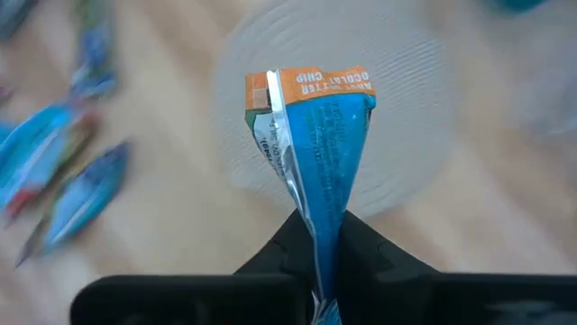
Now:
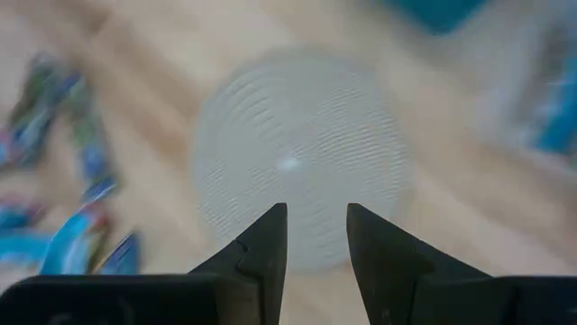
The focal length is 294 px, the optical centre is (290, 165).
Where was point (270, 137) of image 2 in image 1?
hidden
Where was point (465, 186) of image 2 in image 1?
[493, 166]
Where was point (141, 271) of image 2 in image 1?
[125, 186]
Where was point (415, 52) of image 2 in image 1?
[476, 27]
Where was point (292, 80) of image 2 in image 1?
[350, 20]
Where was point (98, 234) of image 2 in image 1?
[81, 135]
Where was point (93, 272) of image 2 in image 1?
[60, 178]
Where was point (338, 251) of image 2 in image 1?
[358, 204]
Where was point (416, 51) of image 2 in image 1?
[477, 26]
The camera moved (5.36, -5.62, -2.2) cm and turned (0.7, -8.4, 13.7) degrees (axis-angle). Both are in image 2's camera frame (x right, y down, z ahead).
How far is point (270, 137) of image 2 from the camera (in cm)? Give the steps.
Match in image 1: hidden, so can't triangulate
Depth ≈ 26.3 cm
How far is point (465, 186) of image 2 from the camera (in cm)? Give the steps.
Match in image 1: (493, 166)
Lens distortion: small
With the camera's turn undone = (493, 166) rotated by (-0.7, 8.4, -13.7) degrees = (558, 110)
Shift in x = 558 − 465 = 93 px
Pixels from centre = 558 − 290 = 268 px
Depth = (focal length × move right − pixels from centre × move ahead) ÷ shift = (294 × 5.36 − 268 × (-2.2)) ÷ 93 = (1575.84 − (-589.6)) ÷ 93 = 2165.44 ÷ 93 = 23.3 cm
